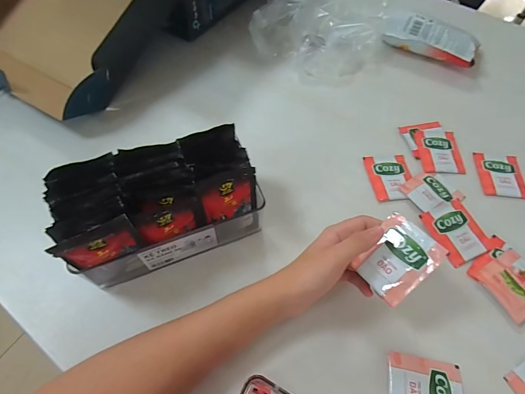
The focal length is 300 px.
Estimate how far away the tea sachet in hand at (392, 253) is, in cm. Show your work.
Endpoints: (423, 231), (373, 291)
Actual size ≈ 8.0 cm
Size in pixels = √((423 - 373)² + (291 - 231)²) = 78 px
Distance from the camera = focal length × actual size / size in pixels = 300 × 8.0 / 78 = 30.8 cm
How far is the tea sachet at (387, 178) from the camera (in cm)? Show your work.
Endpoints: (367, 176), (411, 176)
Actual size ≈ 6.5 cm
Size in pixels = 411 - 367 = 44 px
Distance from the camera = focal length × actual size / size in pixels = 300 × 6.5 / 44 = 44.3 cm
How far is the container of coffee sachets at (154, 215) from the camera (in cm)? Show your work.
Endpoints: (45, 250), (262, 192)
Actual size ≈ 25.7 cm
Size in pixels = √((262 - 45)² + (250 - 192)²) = 225 px
Distance from the camera = focal length × actual size / size in pixels = 300 × 25.7 / 225 = 34.3 cm
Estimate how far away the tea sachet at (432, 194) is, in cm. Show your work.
Endpoints: (400, 188), (464, 196)
Actual size ≈ 9.1 cm
Size in pixels = √((464 - 400)² + (196 - 188)²) = 64 px
Distance from the camera = focal length × actual size / size in pixels = 300 × 9.1 / 64 = 42.7 cm
